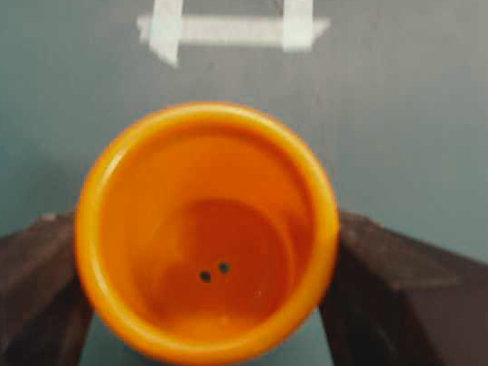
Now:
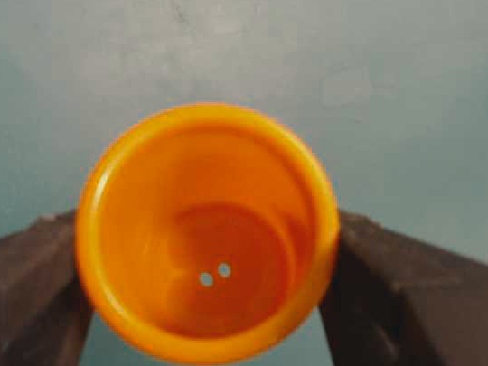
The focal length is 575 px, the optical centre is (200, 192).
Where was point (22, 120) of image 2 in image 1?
hidden
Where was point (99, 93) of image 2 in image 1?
hidden
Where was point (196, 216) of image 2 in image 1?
moved
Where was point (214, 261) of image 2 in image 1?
moved
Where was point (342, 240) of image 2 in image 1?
on the gripper
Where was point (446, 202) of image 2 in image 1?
out of view
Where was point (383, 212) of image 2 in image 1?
out of view
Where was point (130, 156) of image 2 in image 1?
moved
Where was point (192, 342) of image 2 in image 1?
moved
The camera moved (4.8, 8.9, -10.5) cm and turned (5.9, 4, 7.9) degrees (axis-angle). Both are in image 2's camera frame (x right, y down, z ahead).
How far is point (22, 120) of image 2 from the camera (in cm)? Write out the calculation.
Same point in image 1: hidden, so can't triangulate
Estimated depth ~ 27.2 cm
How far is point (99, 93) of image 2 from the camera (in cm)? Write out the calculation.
Same point in image 1: hidden, so can't triangulate
Estimated depth ~ 27.7 cm
